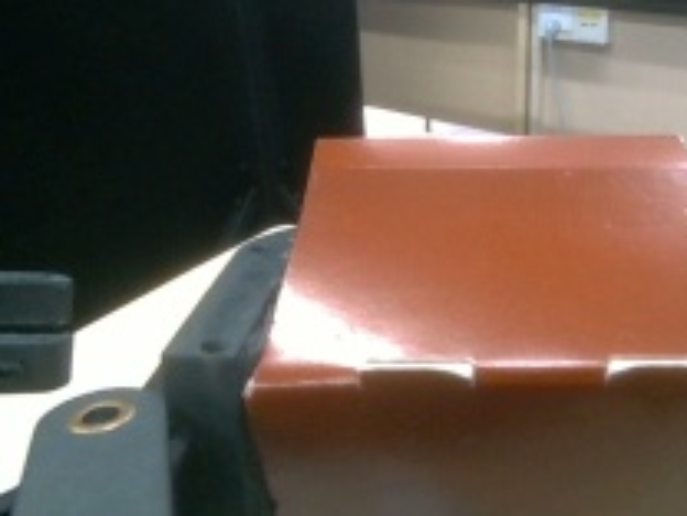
(1) Identify the one closer to the camera: the spot at pixel (467,368) or the spot at pixel (189,266).
A: the spot at pixel (467,368)
B: the spot at pixel (189,266)
Solution: A: the spot at pixel (467,368)
(2) How much farther from the viewer is the spot at pixel (246,97) than the spot at pixel (328,474)?
A: 231.3 cm
B: 149.5 cm
Solution: B: 149.5 cm
(3) camera-to-spot at pixel (246,133) minus camera-to-spot at pixel (371,335)?
A: 633.3 cm
B: 247.6 cm
C: 154.9 cm
D: 396.0 cm
Solution: C: 154.9 cm
(4) Tell me the distance from the camera to the spot at pixel (341,434).
A: 11.3 cm
B: 7.2 cm
Solution: B: 7.2 cm
